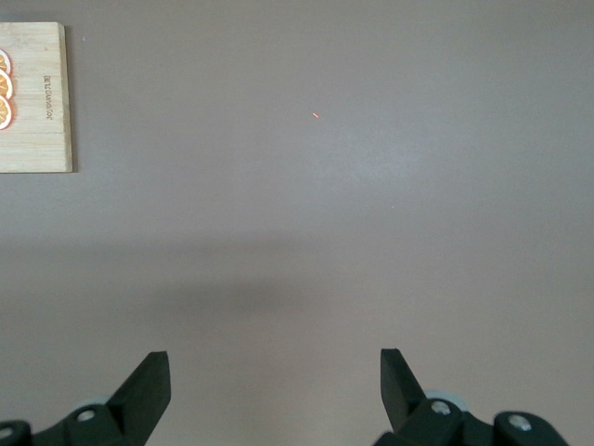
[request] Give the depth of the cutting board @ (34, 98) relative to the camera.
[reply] 57.7 cm.
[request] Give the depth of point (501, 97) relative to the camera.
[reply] 56.4 cm.
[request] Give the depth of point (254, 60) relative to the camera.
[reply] 57.5 cm.
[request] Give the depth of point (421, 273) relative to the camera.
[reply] 59.6 cm.
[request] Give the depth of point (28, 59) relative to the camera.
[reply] 57.1 cm.
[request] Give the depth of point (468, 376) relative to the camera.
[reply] 60.9 cm.
